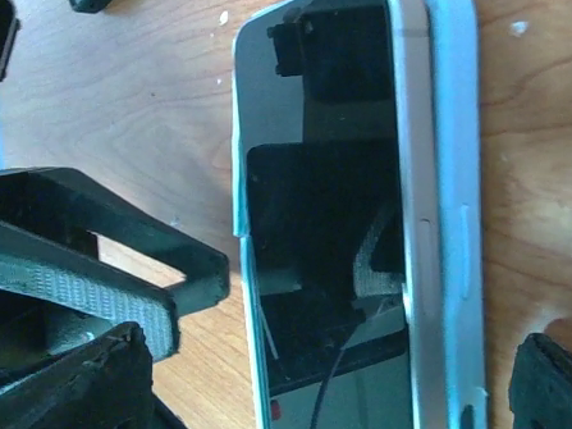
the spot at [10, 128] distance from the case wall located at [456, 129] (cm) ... 51
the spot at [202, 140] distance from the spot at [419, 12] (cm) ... 12
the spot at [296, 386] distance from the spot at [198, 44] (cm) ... 12
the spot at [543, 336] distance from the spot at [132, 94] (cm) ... 21
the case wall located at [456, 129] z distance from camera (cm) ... 9
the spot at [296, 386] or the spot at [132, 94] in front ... spot at [296, 386]
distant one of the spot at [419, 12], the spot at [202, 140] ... spot at [202, 140]
